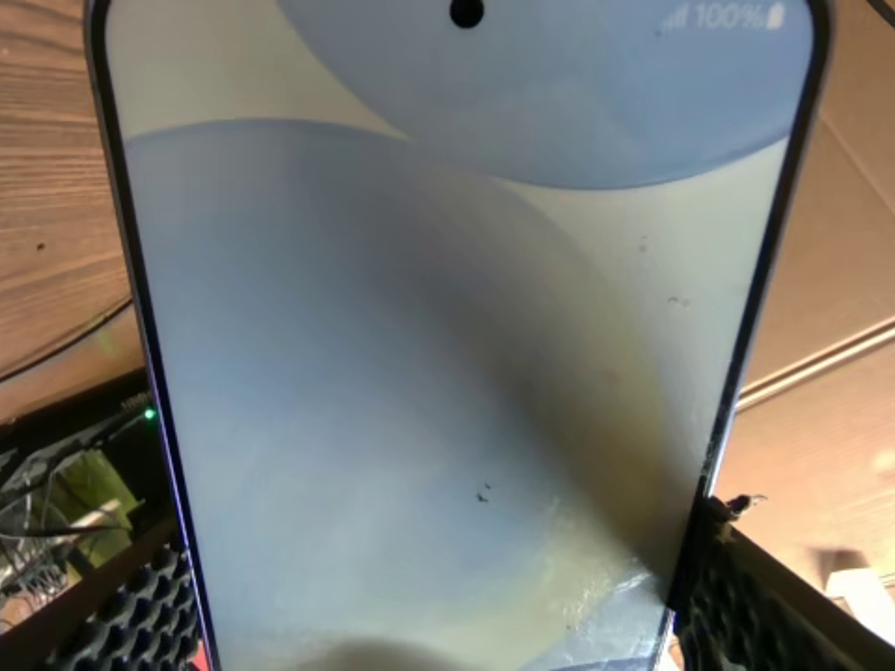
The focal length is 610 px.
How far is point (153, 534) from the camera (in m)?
0.095
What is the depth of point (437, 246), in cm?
7.3
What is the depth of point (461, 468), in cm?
8.5
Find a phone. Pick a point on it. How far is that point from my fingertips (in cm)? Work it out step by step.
Where the fingertips would meet: pixel (409, 550), depth ≈ 9.5 cm
Phone: pixel (454, 189), depth ≈ 7.0 cm
Forward = object depth - fingertip depth = 7.0 - 9.5 = -2.5 cm
Right of the fingertips ≈ 0.5 cm
Down from the fingertips ≈ -5.1 cm
Distance = √(forward² + right² + down²) = √((-2.5)² + 0.5² + (-5.1)²) = 5.7 cm
